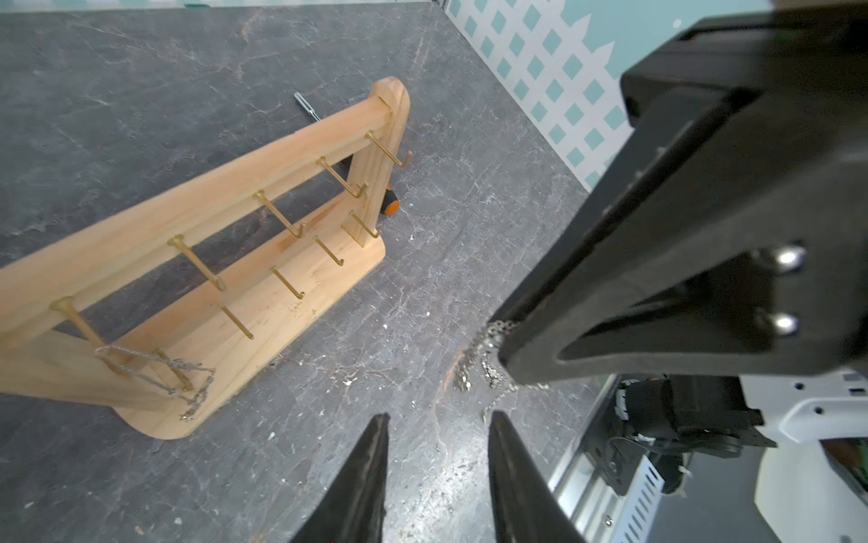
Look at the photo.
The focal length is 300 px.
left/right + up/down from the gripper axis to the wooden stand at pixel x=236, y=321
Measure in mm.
You'd move 140 mm to the left and 41 mm down.

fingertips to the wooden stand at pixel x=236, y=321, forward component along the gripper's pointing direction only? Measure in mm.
Something like 108 mm.

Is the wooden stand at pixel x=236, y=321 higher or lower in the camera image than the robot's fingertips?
The wooden stand at pixel x=236, y=321 is higher in the camera image.

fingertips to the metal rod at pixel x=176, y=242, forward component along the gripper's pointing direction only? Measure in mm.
Something like 59 mm.

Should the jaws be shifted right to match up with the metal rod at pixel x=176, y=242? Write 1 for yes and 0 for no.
0

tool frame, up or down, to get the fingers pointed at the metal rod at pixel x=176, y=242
In gripper coordinates, pointing straight at the metal rod at pixel x=176, y=242 requires the gripper to move up.

